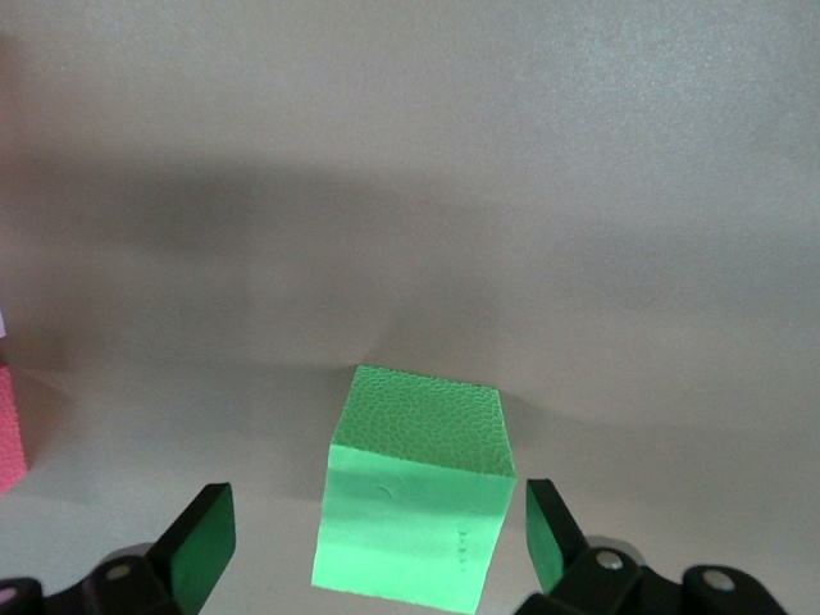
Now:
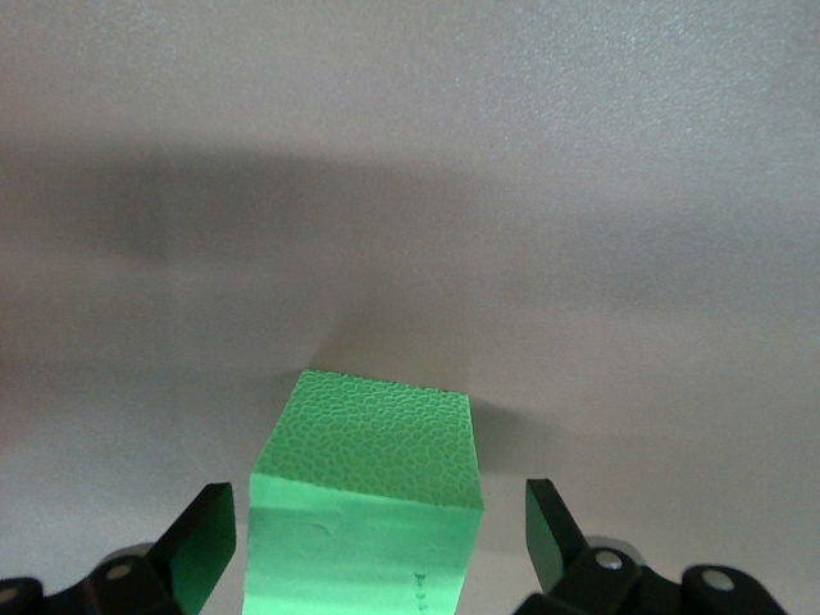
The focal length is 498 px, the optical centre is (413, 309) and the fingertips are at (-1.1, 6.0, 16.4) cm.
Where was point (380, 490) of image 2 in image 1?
[433, 460]
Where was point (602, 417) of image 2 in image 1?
[612, 410]
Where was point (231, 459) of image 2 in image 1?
[290, 442]
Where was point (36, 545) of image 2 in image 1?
[118, 513]
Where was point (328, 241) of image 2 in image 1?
[385, 255]
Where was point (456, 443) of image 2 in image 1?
[491, 427]
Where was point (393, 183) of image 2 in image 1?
[441, 210]
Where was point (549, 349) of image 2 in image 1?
[567, 351]
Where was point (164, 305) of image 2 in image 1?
[242, 305]
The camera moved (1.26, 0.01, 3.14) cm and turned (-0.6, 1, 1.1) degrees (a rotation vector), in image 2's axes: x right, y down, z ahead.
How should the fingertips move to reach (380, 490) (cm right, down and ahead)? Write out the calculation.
Match in image 1: (433, 460)
Lens distortion: small
Without the rotation = (433, 460) rotated by (0.6, -1, -1.1) degrees = (427, 454)
Shift in x = 427 - 380 = 47 px
Pixels from centre = 427 - 413 = 14 px
Depth = (focal length * move right - pixels from centre * move ahead) / shift = (498 * 1.26 - 14 * 3.14) / 47 = (627.48 - 43.96) / 47 = 583.52 / 47 = 12.4 cm
Right of the camera = (x - centre x) * depth / focal length = (380 - 413) * 12.4 / 498 = -0.8 cm
Down from the camera = (y - centre y) * depth / focal length = (490 - 309) * 12.4 / 498 = 4.5 cm
Offset = (right, down, depth) - fingertips = (-0.8, 4.5, 12.4) - (-1.1, 6.0, 16.4) = (0.3, -1.5, -4.0) cm
Would the fingertips close on that exact spot? no
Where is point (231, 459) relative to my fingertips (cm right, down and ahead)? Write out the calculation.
Match in image 1: (290, 442)
Lens distortion: small
Without the rotation = (290, 442) rotated by (0.6, -1, -1.1) degrees = (284, 439)
Shift in x = 284 - 231 = 53 px
Pixels from centre = 284 - 413 = -129 px
Depth = (focal length * move right - pixels from centre * move ahead) / shift = (498 * 1.26 - (-129) * 3.14) / 53 = (627.48 - (-405.06)) / 53 = 1032.54 / 53 = 19.5 cm
Right of the camera = (x - centre x) * depth / focal length = (231 - 413) * 19.5 / 498 = -7.1 cm
Down from the camera = (y - centre y) * depth / focal length = (459 - 309) * 19.5 / 498 = 5.9 cm
Offset = (right, down, depth) - fingertips = (-7.1, 5.9, 19.5) - (-1.1, 6.0, 16.4) = (-6.0, -0.1, 3.1) cm
Would the fingertips close on that exact spot? no
